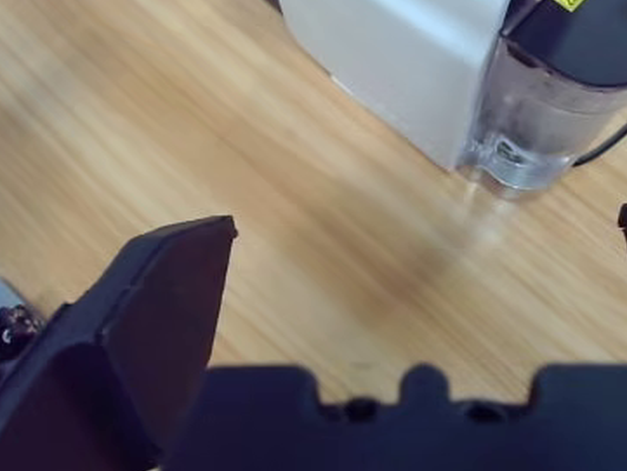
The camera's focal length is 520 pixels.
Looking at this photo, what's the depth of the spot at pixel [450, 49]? 26.0cm
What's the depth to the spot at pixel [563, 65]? 22.1cm
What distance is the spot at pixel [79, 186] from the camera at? 43.2cm
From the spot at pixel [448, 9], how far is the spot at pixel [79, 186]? 31.2cm
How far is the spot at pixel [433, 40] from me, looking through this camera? 26.6cm
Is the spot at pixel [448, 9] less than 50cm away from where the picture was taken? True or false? true
